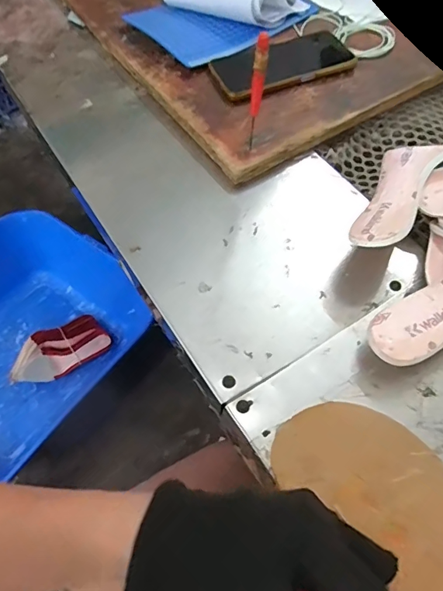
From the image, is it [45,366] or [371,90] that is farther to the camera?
[45,366]

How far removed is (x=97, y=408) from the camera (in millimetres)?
1057

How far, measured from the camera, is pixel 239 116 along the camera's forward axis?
491 millimetres

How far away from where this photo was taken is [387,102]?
50.9 cm

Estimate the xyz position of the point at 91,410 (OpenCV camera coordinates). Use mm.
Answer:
(-300, 265, 1050)

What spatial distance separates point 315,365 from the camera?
14.48 inches

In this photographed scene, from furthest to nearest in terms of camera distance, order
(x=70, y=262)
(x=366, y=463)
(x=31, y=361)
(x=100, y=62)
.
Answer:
(x=70, y=262) → (x=31, y=361) → (x=100, y=62) → (x=366, y=463)

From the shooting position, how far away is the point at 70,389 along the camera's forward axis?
1099mm

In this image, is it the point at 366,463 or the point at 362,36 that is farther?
the point at 362,36

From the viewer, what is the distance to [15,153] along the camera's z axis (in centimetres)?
148.5

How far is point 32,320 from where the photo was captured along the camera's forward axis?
47.62 inches

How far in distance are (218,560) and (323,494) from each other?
0.122m

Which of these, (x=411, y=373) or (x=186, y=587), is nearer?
(x=186, y=587)

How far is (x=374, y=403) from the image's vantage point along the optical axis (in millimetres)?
346

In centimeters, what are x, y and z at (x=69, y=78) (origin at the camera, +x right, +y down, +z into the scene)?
(-19.2, -27.4, 57.3)

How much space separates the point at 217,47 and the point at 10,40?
0.291 m

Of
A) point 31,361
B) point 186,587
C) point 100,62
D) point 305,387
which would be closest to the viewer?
point 186,587

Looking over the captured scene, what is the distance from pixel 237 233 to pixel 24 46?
428mm

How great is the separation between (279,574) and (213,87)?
480 millimetres

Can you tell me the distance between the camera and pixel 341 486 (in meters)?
0.312

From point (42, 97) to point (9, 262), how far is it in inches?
28.66

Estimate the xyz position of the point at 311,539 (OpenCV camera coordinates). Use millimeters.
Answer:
(42, 114, 212)

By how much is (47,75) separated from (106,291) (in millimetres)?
678
